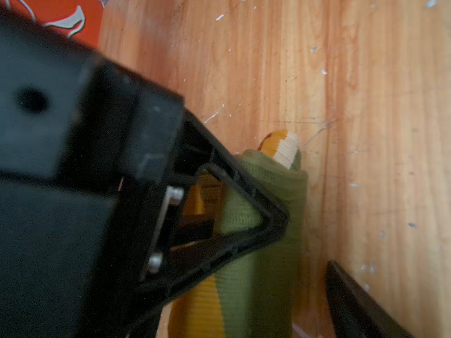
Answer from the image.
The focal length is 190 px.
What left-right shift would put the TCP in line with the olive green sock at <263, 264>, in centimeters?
right 1.2cm

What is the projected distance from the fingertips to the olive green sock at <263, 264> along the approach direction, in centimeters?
0.5cm

